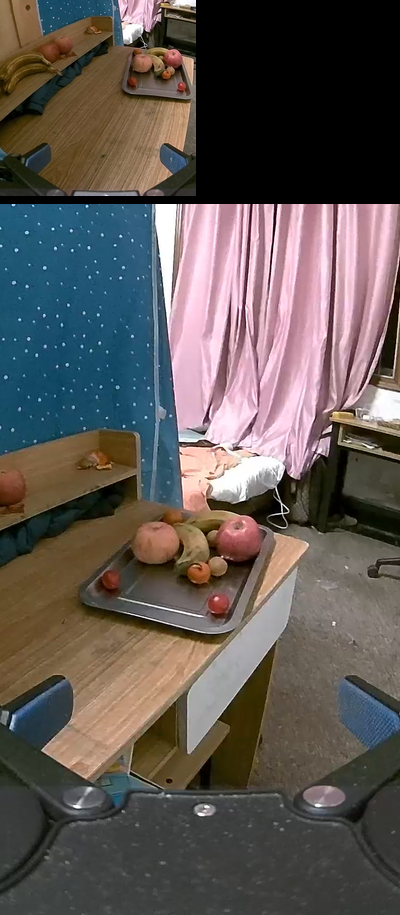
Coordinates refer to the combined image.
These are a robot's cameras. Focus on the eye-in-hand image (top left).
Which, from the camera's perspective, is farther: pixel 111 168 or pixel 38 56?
pixel 38 56

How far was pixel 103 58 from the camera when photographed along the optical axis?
66.3cm

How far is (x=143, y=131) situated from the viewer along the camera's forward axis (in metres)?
0.363

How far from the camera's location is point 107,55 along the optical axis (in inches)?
26.98

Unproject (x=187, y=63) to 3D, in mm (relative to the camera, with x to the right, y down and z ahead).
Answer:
(346, -136, 591)

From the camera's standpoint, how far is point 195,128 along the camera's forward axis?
124.3 centimetres

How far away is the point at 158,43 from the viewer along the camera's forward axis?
2.364m

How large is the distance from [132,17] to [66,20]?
205.2cm

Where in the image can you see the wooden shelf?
(80, 45)

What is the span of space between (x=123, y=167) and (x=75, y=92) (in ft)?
0.889

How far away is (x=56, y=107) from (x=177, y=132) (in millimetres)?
308

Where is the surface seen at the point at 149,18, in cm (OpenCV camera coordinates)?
(71.7, -112.5, 216.4)

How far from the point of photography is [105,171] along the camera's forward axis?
0.295m

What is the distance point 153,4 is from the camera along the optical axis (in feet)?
6.761

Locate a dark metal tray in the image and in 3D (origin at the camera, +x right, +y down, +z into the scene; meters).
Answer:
(156, 93), at (0.158, -0.012, 0.444)

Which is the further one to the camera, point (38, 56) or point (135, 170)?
point (38, 56)

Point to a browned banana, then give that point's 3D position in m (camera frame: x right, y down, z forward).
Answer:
[158, 62], at (0.203, -0.122, 0.548)

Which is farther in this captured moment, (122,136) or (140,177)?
(122,136)

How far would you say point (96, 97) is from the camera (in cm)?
47.3

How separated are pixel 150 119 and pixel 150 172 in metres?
0.139
